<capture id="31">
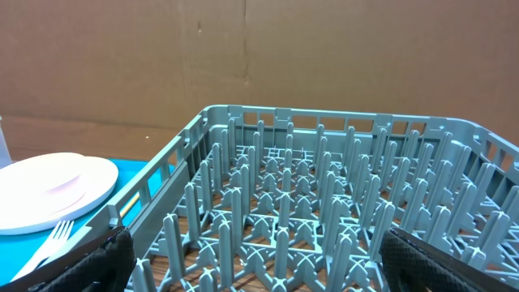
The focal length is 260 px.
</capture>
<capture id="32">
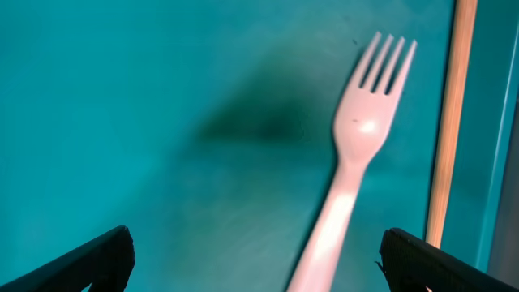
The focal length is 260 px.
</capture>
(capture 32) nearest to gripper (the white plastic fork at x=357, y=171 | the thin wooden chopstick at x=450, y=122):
the white plastic fork
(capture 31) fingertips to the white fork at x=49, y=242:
left by 25.3 cm, down by 16.7 cm and forward by 16.4 cm
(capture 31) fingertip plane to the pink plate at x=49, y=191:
21.0 cm
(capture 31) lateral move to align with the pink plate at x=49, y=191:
left by 27.2 cm
